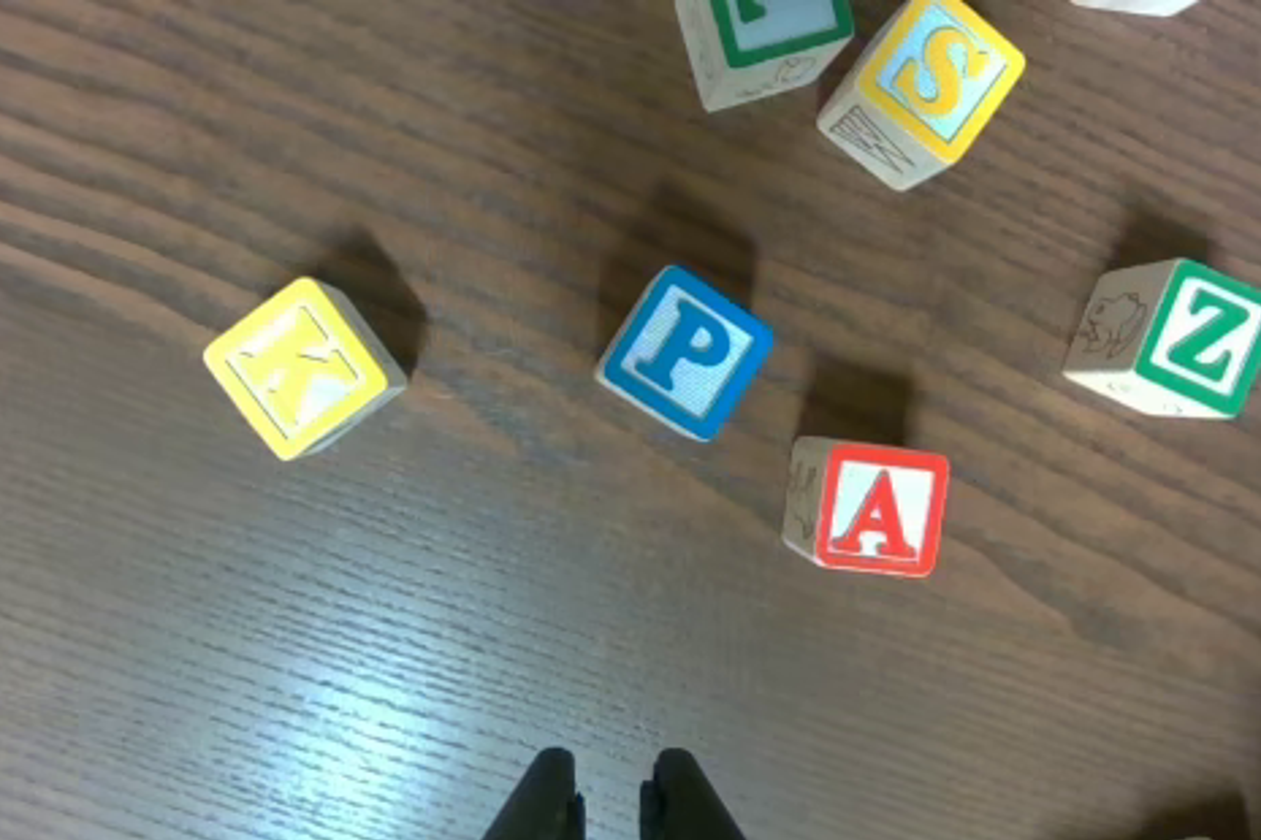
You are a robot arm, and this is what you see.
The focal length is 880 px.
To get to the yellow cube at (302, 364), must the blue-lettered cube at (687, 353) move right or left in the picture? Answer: left
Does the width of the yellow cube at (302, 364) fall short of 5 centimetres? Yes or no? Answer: Yes.
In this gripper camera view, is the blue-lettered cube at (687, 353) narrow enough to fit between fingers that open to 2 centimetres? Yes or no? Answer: No.
